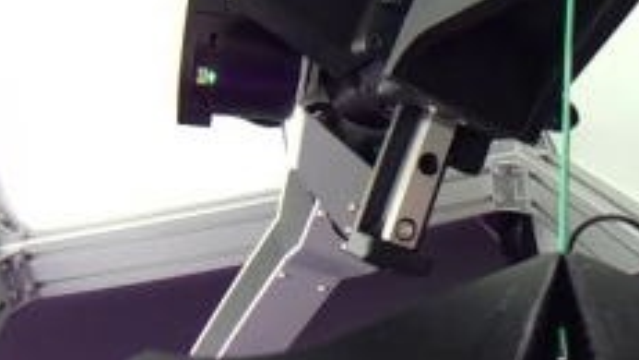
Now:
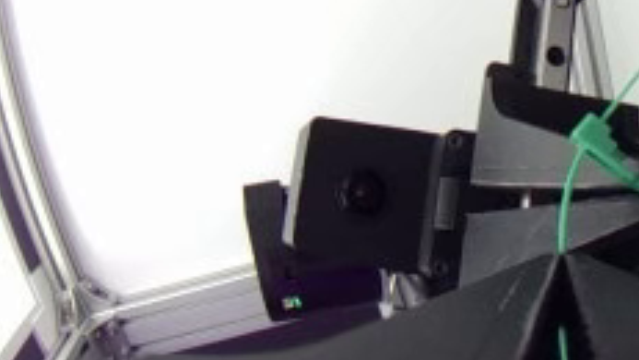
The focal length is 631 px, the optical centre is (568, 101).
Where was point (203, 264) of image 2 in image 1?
[116, 208]
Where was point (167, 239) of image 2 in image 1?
[80, 176]
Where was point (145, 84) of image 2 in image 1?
[76, 15]
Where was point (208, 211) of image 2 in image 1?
[125, 156]
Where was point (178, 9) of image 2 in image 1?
out of view
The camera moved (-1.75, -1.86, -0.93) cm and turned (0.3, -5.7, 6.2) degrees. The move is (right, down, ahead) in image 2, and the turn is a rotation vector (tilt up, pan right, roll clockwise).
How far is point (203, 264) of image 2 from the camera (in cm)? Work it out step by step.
In image 1: (116, 208)
Lens distortion: too large to triangulate
Depth: about 69.4 cm
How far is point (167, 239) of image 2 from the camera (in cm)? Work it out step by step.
In image 1: (80, 176)
Lens distortion: too large to triangulate
Depth: about 67.2 cm
